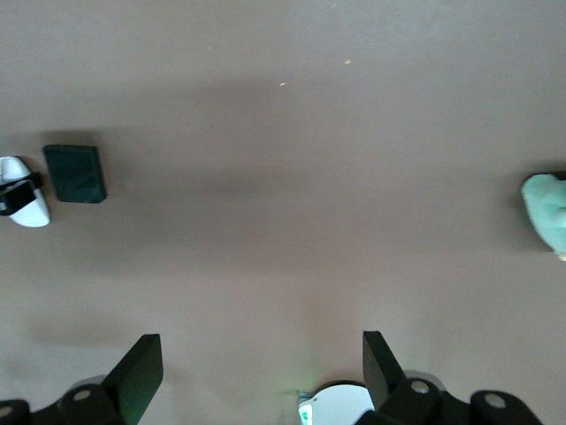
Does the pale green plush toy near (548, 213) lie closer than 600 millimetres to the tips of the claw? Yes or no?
yes
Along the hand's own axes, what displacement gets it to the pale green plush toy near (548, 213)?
328 millimetres to the right, 32 millimetres up and 243 millimetres forward
